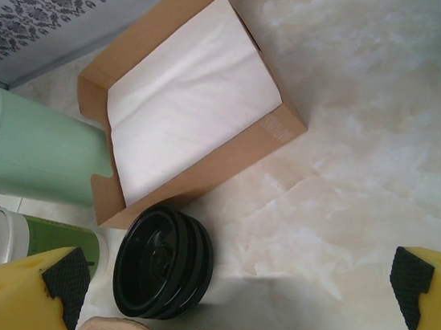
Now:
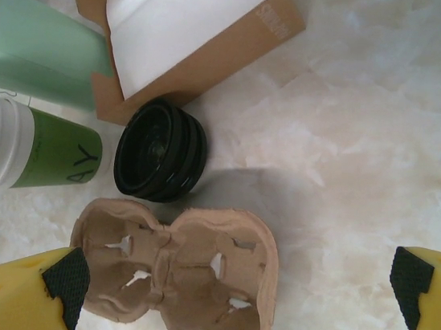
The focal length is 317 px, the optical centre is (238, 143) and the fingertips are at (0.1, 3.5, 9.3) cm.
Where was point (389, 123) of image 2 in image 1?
[404, 231]
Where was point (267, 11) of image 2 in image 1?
[270, 121]
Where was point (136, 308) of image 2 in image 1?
out of view
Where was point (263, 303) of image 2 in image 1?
out of view
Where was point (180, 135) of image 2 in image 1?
[186, 246]
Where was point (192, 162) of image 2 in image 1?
[199, 274]
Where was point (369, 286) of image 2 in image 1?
out of view
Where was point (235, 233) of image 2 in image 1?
out of view
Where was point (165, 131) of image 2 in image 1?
[168, 238]
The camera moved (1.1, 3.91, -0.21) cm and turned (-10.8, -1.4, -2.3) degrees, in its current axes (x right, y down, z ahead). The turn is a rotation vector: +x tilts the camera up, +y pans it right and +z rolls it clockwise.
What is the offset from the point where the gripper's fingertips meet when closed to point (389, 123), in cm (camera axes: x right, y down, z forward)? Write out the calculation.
In image 1: (404, 231)
Lens distortion: small
Without the rotation = (404, 231) rotated by (10.8, 1.4, 2.3) degrees = (405, 176)
Parallax in y = 176 - 123 = 53 px
Pixels from centre = 176 - 143 = 33 px
Depth = (focal length * move down - pixels from centre * move ahead) / parallax = (317 * 3.91 - 33 * (-0.21)) / 53 = (1239.47 - (-6.93)) / 53 = 1246.4 / 53 = 23.5 cm
Right of the camera = (x - centre x) * depth / focal length = (389 - 238) * 23.5 / 317 = 11.2 cm
Down from the camera = (y - centre y) * depth / focal length = (123 - 143) * 23.5 / 317 = -1.5 cm
Offset = (right, down, depth) - fingertips = (11.2, -1.5, 23.5) - (0.1, 3.5, 9.3) = (11.1, -5.0, 14.2) cm
Between the fingers? no
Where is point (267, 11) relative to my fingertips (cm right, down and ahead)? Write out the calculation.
In image 1: (270, 121)
Lens distortion: small
Without the rotation = (270, 121) rotated by (10.8, 1.4, 2.3) degrees = (281, 61)
Parallax in y = 61 - 11 = 50 px
Pixels from centre = 61 - 143 = -82 px
Depth = (focal length * move down - pixels from centre * move ahead) / parallax = (317 * 3.91 - (-82) * (-0.21)) / 50 = (1239.47 - 17.22) / 50 = 1222.25 / 50 = 24.4 cm
Right of the camera = (x - centre x) * depth / focal length = (267 - 238) * 24.4 / 317 = 2.2 cm
Down from the camera = (y - centre y) * depth / focal length = (11 - 143) * 24.4 / 317 = -10.2 cm
Offset = (right, down, depth) - fingertips = (2.2, -10.2, 24.4) - (0.1, 3.5, 9.3) = (2.1, -13.7, 15.1) cm
Between the fingers? no
